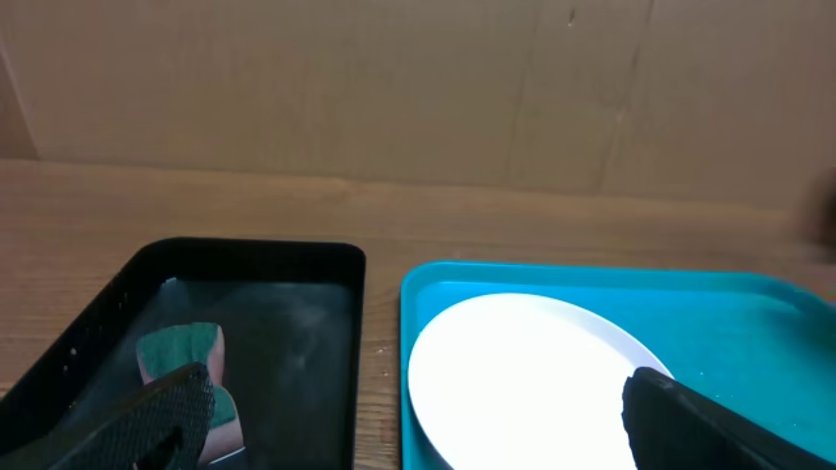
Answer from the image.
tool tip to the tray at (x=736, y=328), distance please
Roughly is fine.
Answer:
410 mm.
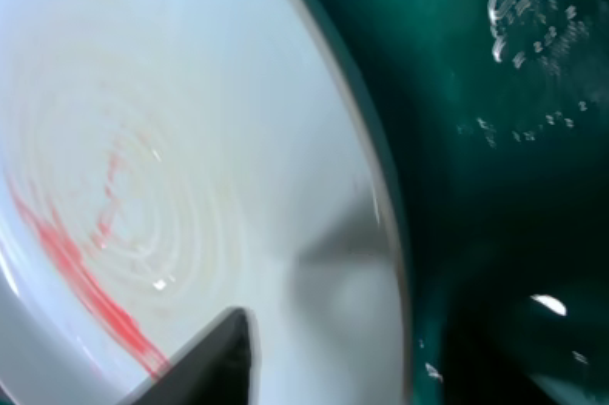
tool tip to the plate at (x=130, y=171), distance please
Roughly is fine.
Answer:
66 mm.
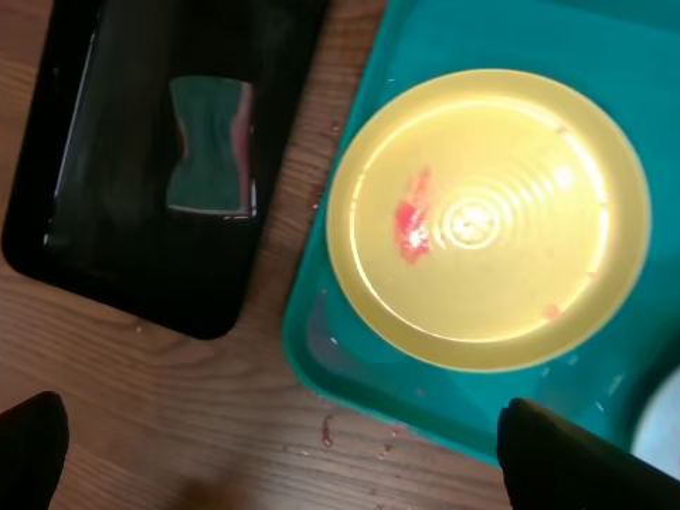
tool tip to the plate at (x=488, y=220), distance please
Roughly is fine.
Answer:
249 mm.
